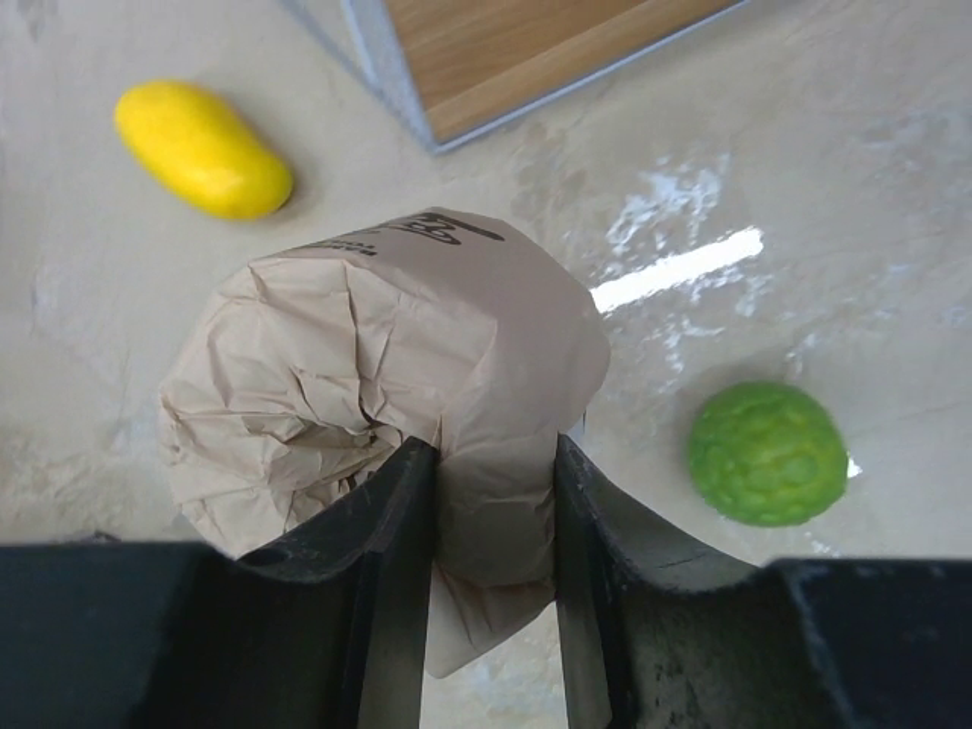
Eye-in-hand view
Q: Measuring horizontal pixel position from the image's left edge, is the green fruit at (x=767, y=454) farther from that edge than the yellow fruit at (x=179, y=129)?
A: Yes
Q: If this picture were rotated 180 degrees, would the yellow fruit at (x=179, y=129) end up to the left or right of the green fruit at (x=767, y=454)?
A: Right
